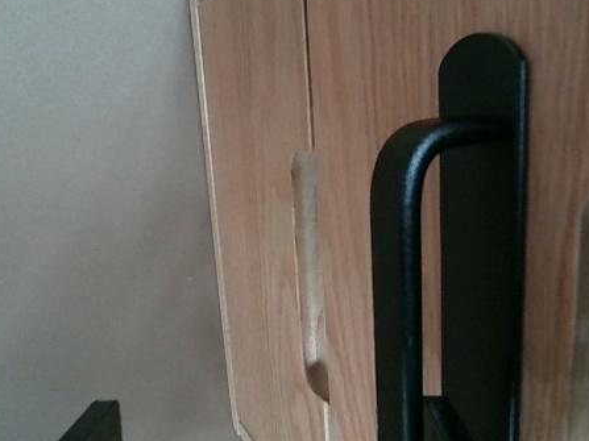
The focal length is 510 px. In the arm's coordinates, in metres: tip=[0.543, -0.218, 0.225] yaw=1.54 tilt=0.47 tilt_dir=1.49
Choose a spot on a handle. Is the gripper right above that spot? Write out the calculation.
Handle: pixel (401, 331)
Going straight down, the gripper lands at: (144, 244)
Gap right in the picture: about 0.018 m
Gap up in the picture: about 0.031 m, ignoring height (the point only appears below the landing spot because of the viewpoint)
Picture right, in the arm's axes = (cos(yaw), sin(yaw)) = (cos(1.54), sin(1.54)) = (0.031, 1.000)
Picture up, in the arm's axes = (-sin(yaw), cos(yaw)) = (-1.000, 0.031)
Move = gap right * picture right + gap up * picture up = 0.018 * (0.031, 1.000) + 0.031 * (-1.000, 0.031) = (-0.030, 0.019) m
New position = tip + move = (0.543, -0.218) + (-0.030, 0.019) = (0.513, -0.199) m
Length of the move = sqrt((-0.030)^2 + 0.019^2) = 0.036 m
Lined up (within 0.02 m)? 0.036 >= 0.02, so no
